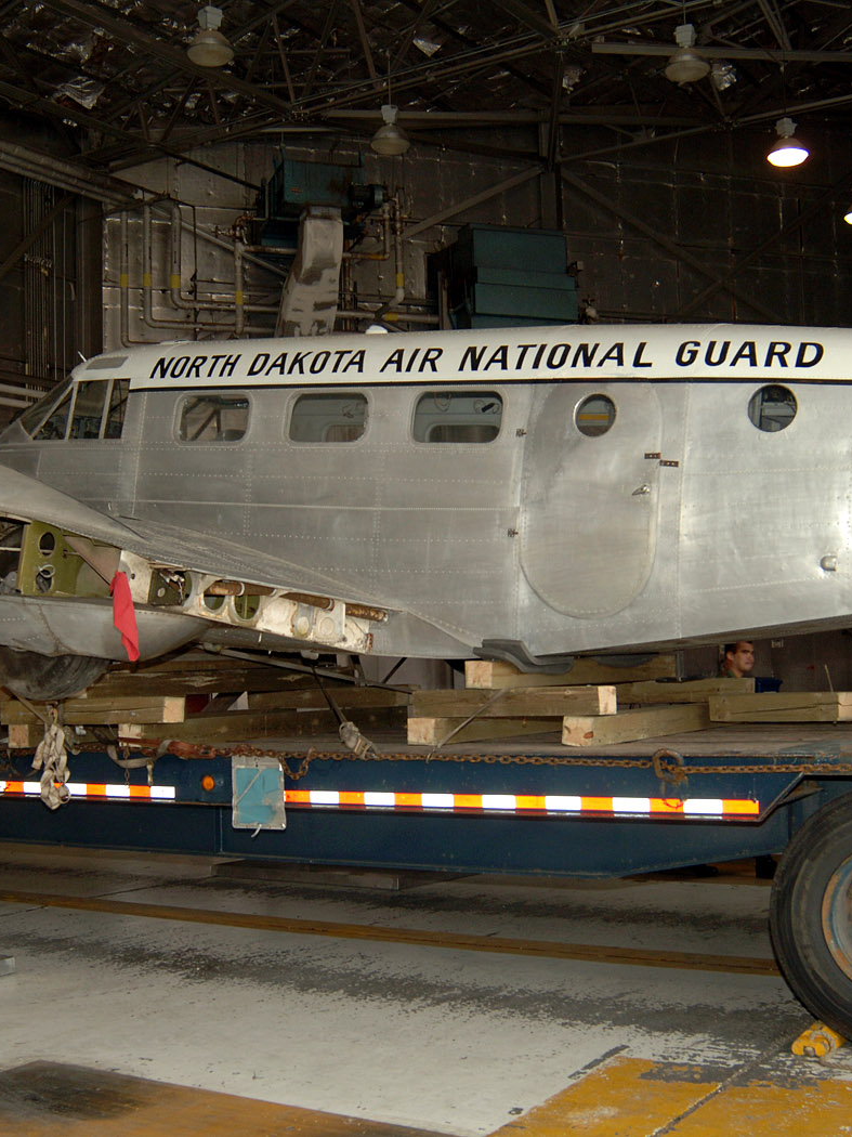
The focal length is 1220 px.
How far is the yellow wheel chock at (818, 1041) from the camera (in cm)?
595.3
